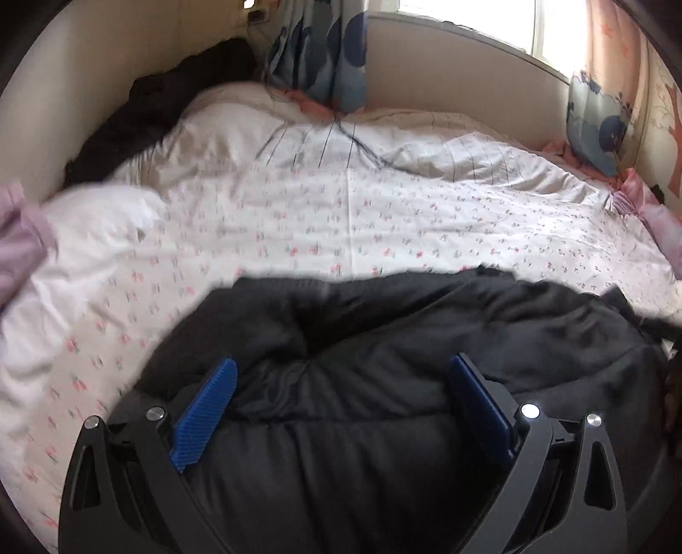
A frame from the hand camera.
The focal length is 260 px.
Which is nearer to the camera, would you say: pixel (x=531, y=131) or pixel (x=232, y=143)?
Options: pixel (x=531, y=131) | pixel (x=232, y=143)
pixel (x=232, y=143)
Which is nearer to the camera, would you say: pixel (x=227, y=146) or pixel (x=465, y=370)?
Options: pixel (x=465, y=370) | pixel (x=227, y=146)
pixel (x=465, y=370)
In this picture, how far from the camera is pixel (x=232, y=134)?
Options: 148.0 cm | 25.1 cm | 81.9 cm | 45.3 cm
45.3 cm
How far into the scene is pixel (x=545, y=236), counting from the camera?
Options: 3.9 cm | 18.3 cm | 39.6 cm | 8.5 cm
39.6 cm
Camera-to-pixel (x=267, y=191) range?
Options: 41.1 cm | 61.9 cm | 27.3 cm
41.1 cm
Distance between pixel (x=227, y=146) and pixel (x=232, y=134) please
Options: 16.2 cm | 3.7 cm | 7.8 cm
3.7 cm
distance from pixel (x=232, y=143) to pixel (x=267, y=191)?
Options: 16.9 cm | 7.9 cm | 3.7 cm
16.9 cm
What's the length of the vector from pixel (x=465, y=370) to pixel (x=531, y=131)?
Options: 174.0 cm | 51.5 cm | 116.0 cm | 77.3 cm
116.0 cm
